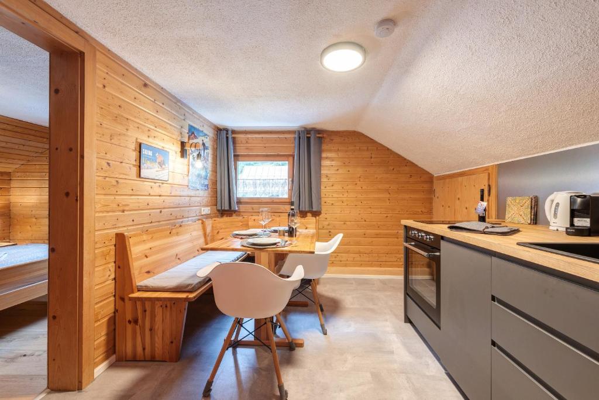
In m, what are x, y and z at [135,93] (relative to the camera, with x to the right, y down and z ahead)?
(-1.36, -0.89, 2.07)

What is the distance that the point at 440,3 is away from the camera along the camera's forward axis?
134 cm

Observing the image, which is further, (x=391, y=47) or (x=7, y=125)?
(x=7, y=125)

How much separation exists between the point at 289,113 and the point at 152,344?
273 centimetres

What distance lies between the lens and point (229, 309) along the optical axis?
1.48 metres

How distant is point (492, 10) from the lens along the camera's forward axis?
1210mm

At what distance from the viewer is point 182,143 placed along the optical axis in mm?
2801

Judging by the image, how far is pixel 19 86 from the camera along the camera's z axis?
2271mm

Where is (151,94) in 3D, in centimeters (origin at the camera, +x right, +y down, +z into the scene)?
(-136, -97, 229)

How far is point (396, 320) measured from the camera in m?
2.41

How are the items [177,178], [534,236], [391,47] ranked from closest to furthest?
[534,236] → [391,47] → [177,178]

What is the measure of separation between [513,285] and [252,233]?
6.11 feet

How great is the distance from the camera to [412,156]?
3555 millimetres

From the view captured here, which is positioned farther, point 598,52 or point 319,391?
point 319,391

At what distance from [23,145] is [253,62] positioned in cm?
346

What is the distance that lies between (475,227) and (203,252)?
2.68 meters

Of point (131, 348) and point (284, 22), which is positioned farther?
point (131, 348)

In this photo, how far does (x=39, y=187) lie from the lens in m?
3.42

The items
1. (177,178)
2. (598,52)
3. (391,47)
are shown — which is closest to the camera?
(598,52)

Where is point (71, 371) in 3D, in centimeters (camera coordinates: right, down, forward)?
(-141, 106, 154)

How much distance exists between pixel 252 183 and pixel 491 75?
3.21m

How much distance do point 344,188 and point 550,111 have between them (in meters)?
2.57

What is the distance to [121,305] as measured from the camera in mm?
1852
